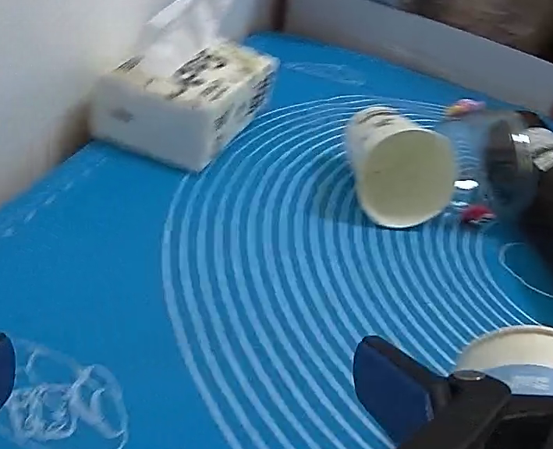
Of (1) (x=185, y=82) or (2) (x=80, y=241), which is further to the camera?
(1) (x=185, y=82)

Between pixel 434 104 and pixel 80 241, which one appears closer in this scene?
pixel 80 241

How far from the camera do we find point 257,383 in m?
0.255

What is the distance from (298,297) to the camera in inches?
12.18

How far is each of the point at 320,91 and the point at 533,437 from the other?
492 millimetres

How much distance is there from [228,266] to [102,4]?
0.207 metres

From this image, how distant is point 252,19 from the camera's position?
67.1cm

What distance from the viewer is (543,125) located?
427 mm

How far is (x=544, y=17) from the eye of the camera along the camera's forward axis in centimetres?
66.3

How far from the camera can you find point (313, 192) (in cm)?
40.0

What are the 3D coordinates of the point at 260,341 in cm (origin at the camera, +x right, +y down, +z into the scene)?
(-0.7, 5.6, 27.8)

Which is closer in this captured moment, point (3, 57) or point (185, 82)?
point (3, 57)

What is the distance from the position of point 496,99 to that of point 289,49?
25.6 cm

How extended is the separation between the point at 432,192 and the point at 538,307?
0.103 meters

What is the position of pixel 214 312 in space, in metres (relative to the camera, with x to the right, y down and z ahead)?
(-0.030, 0.044, 0.286)

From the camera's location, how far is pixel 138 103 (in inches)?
14.53

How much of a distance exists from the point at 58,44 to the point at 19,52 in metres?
0.038

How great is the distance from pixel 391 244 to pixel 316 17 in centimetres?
43.4

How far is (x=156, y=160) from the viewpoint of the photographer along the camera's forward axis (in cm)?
38.9

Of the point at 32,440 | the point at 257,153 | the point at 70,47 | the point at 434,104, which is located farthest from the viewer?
the point at 434,104

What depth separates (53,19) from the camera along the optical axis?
0.329 meters

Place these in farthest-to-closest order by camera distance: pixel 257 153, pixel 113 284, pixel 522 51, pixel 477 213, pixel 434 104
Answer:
pixel 522 51
pixel 434 104
pixel 257 153
pixel 477 213
pixel 113 284

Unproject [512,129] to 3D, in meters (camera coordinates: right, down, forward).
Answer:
(0.167, -0.064, 0.380)
